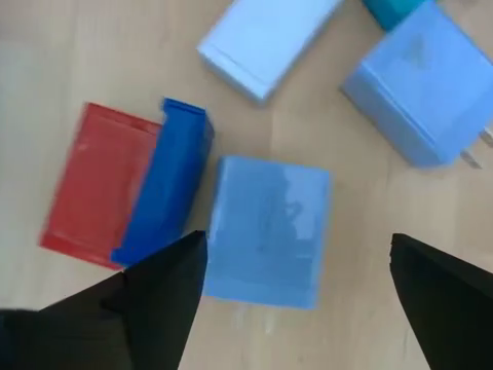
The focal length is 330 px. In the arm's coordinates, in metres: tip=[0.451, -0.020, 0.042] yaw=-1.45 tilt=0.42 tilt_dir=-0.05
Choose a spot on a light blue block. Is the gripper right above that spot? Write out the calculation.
Light blue block: pixel (268, 231)
Where the gripper would land: (288, 241)
Offset right in the picture ≈ -0.009 m
Offset up in the picture ≈ 0.004 m
Picture right, in the arm's axes = (cos(yaw), sin(yaw)) = (cos(-1.45), sin(-1.45)) = (0.121, -0.993)
Picture up, in the arm's axes = (-sin(yaw), cos(yaw)) = (0.993, 0.121)
Move = offset right × picture right + offset up × picture up = -0.009 × (0.121, -0.993) + 0.004 × (0.993, 0.121) = (0.003, 0.009) m
Target = tip + move = (0.451, -0.020) + (0.003, 0.009) = (0.454, -0.011) m
Length of the move = √(0.003² + 0.009²) = 0.009 m
Lined up (within 0.02 m)? 0.009 < 0.02, so yes
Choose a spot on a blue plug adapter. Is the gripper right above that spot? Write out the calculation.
Blue plug adapter: pixel (427, 83)
Where the gripper would land: (288, 241)
Offset right in the picture ≈ 0.055 m
Offset up in the picture ≈ 0.062 m
Picture right, in the arm's axes = (cos(yaw), sin(yaw)) = (cos(-1.45), sin(-1.45)) = (0.121, -0.993)
Picture up, in the arm's axes = (-sin(yaw), cos(yaw)) = (0.993, 0.121)
Move = offset right × picture right + offset up × picture up = 0.055 × (0.121, -0.993) + 0.062 × (0.993, 0.121) = (0.068, -0.047) m
Target = tip + move = (0.451, -0.020) + (0.068, -0.047) = (0.519, -0.067) m
Length of the move = √(0.068² + (-0.047)²) = 0.083 m
Lined up (within 0.02 m)? 0.083 ≥ 0.02, so no
